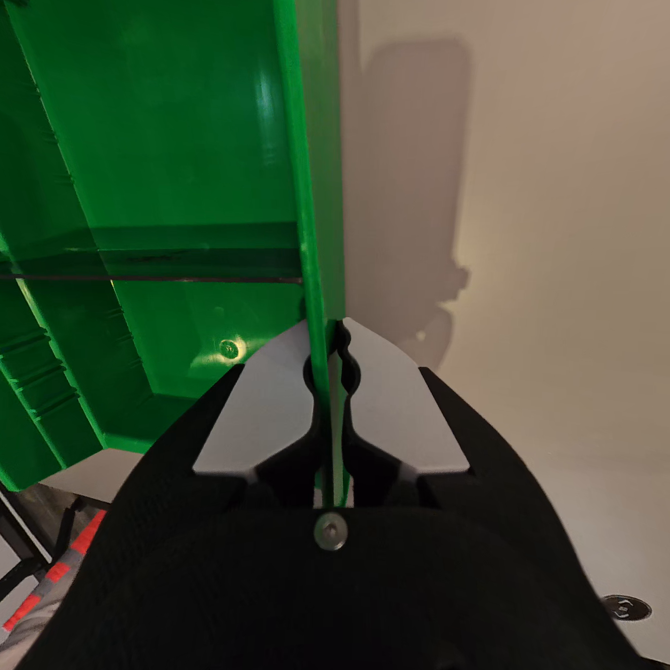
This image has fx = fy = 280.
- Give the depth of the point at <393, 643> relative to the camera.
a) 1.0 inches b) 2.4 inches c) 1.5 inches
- c) 1.5 inches
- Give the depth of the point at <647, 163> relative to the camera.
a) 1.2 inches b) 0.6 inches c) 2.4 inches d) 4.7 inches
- d) 4.7 inches
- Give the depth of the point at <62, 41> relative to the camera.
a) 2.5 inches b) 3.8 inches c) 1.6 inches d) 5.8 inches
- d) 5.8 inches
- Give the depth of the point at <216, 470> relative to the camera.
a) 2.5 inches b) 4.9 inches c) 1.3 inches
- a) 2.5 inches
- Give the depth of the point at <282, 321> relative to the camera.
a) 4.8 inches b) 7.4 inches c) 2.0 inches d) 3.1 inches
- b) 7.4 inches
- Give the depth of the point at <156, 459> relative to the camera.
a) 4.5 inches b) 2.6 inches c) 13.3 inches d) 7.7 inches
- b) 2.6 inches
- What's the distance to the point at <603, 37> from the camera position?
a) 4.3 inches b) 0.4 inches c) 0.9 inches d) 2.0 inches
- a) 4.3 inches
